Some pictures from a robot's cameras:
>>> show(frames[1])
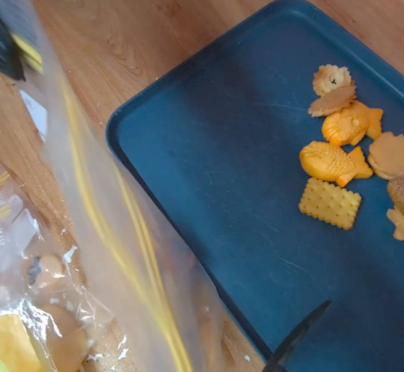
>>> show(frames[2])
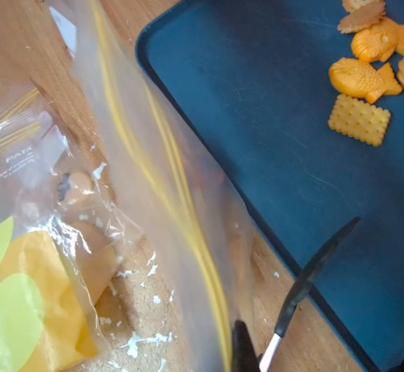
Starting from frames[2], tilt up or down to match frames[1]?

up

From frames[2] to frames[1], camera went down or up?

up

